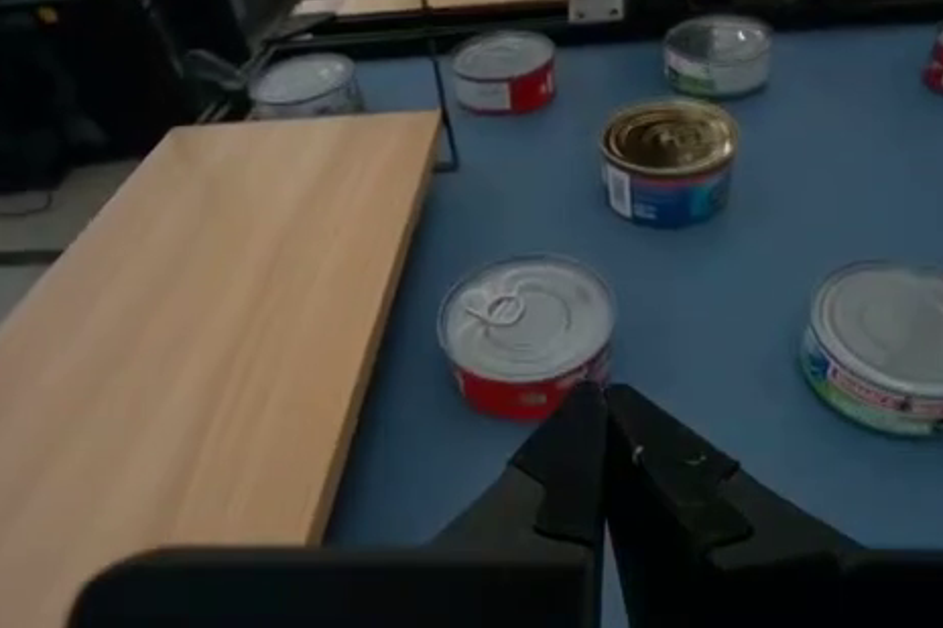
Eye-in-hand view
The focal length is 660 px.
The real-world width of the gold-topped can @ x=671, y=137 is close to 7 centimetres.
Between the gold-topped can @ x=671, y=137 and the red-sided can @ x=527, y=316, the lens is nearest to the red-sided can.
